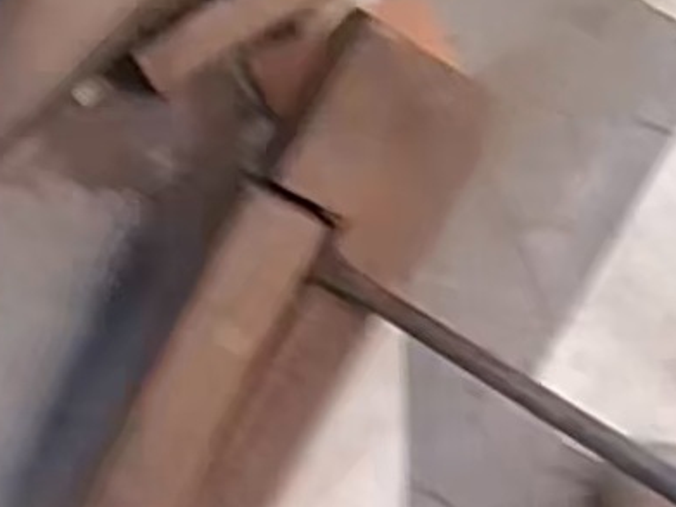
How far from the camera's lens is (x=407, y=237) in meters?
0.882

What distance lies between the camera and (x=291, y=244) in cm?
84.6

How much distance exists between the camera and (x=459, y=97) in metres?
0.856

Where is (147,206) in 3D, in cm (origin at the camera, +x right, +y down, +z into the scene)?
(-14.6, -3.8, 95.4)

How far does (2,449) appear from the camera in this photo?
1002 mm

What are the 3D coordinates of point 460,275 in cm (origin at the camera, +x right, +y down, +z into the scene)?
(10.1, 1.8, 97.0)

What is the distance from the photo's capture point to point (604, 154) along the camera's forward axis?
95.3cm

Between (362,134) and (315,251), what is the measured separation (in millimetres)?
89

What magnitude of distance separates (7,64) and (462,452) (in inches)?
24.46

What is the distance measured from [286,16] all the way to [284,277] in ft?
0.688

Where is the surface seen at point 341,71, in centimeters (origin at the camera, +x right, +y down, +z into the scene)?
(0.3, -12.6, 82.3)

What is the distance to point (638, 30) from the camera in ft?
3.092

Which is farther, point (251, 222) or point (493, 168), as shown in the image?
point (493, 168)

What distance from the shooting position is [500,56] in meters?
0.930

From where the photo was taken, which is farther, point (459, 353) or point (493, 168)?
point (493, 168)

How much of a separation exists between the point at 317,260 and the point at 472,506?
0.287 metres

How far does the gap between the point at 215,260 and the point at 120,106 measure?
0.533 feet

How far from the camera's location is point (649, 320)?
0.982 meters

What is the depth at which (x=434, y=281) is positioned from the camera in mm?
972

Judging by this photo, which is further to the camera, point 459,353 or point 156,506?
point 156,506

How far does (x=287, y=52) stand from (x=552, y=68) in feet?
0.689
